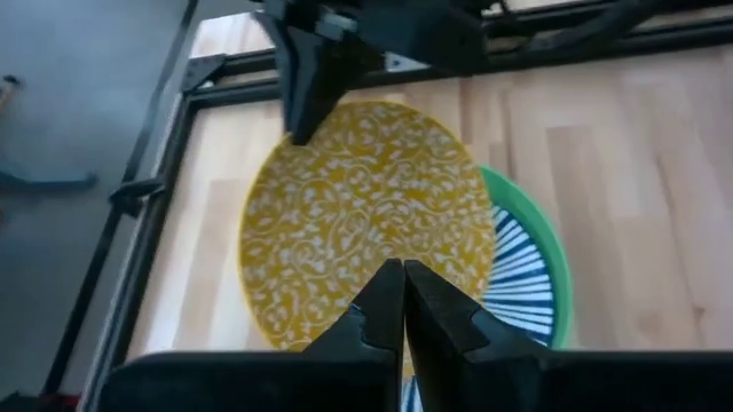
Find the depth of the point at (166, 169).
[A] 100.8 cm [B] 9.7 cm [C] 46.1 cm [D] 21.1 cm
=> C
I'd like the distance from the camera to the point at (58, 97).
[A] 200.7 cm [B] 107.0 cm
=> A
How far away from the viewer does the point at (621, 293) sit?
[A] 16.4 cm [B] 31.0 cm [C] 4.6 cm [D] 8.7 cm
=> B
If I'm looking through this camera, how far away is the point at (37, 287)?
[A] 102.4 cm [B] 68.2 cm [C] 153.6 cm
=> C
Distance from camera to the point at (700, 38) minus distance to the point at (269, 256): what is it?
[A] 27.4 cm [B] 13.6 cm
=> B
